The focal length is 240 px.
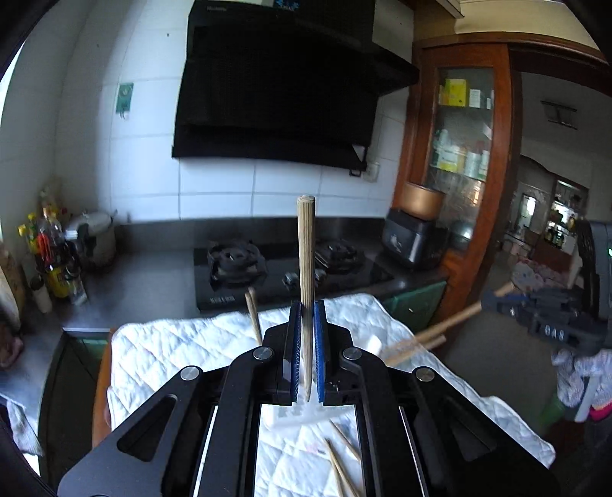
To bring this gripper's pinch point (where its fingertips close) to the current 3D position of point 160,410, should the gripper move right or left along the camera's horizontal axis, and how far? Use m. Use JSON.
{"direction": "left", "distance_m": 0.045}

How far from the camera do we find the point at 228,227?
3.270 ft

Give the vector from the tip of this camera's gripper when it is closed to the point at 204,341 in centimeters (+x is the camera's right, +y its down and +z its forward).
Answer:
(-23.3, 17.7, 33.1)

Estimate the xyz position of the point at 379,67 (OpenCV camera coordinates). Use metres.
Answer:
(0.279, -0.714, 0.704)

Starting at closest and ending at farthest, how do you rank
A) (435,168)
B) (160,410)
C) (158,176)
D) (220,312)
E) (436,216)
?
(160,410) < (220,312) < (158,176) < (436,216) < (435,168)

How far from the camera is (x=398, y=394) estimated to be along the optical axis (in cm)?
6.5

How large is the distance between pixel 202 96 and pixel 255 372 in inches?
36.15

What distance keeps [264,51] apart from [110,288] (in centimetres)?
100.7

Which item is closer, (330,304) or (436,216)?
(330,304)

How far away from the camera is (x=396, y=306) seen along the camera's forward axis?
2.911 feet

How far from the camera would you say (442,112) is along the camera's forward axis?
1.02 m

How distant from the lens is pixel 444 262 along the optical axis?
1085 millimetres

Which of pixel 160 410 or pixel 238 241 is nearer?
pixel 160 410

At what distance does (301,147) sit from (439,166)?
0.79m

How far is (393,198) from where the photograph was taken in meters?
1.38

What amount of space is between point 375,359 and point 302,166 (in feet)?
3.50

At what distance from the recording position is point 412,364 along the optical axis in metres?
0.47

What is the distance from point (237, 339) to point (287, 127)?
0.79m

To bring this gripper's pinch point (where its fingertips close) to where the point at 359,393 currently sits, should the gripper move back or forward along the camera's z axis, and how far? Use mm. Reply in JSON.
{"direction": "back", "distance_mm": 63}

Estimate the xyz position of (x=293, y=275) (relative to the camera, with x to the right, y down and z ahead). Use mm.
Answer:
(-52, 95, 793)

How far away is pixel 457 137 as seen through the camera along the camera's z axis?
984 mm

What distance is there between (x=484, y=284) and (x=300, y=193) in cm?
114.6

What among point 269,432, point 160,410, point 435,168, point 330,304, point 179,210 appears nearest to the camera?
point 160,410

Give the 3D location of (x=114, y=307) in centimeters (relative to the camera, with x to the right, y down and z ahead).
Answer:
(-56.7, 17.5, 49.5)

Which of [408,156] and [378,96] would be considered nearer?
[378,96]

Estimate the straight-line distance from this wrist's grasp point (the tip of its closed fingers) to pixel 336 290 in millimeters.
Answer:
682

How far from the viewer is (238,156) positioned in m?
0.85
